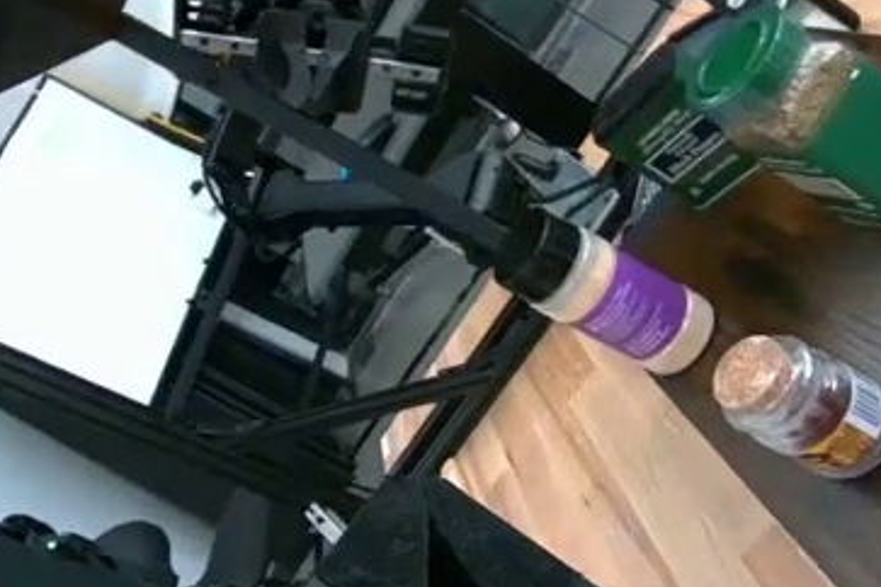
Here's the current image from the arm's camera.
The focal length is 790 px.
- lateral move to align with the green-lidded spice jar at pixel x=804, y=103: 0.235 metres to the right
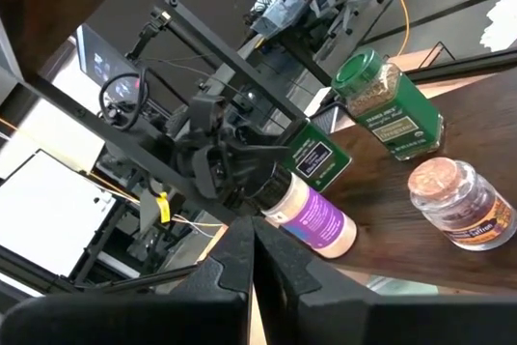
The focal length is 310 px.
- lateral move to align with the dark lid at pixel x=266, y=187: 0.039 metres to the right
